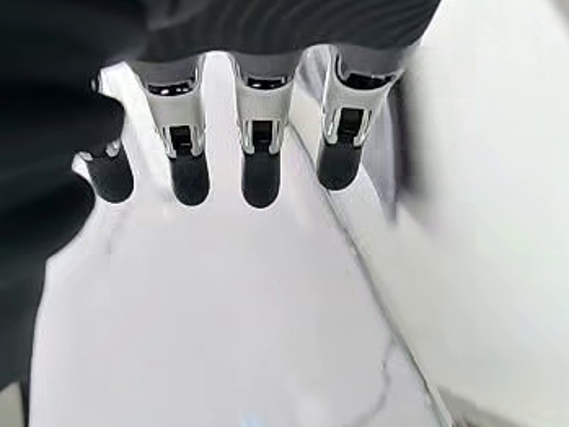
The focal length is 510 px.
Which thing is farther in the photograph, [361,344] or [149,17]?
[361,344]

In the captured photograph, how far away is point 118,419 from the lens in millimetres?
695

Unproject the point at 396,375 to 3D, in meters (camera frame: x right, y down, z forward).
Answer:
(0.149, 0.217, 0.683)

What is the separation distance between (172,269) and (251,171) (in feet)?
1.84

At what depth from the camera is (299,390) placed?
68.8 centimetres

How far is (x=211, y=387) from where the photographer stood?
2.285 feet

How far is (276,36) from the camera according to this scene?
94 mm

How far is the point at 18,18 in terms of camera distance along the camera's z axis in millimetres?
48

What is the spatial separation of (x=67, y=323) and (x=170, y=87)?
2.237ft

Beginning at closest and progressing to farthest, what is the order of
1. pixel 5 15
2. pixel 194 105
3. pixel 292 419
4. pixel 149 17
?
pixel 5 15
pixel 149 17
pixel 194 105
pixel 292 419

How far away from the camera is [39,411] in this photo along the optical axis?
2.315 ft

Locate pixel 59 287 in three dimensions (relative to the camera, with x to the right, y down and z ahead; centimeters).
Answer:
(-33.6, 11.1, 73.9)

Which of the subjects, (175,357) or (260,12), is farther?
(175,357)

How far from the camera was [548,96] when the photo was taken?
0.600 ft

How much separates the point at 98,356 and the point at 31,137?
0.74 meters

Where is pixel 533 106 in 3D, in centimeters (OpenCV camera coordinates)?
(8.8, -3.7, 19.4)

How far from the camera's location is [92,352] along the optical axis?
717 mm

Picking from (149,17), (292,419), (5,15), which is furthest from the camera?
(292,419)

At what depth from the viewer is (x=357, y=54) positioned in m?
0.13

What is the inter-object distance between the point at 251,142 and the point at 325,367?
561 mm

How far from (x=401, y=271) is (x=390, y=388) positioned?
0.26 meters

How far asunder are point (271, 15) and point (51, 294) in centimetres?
75.3

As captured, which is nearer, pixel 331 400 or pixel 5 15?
pixel 5 15
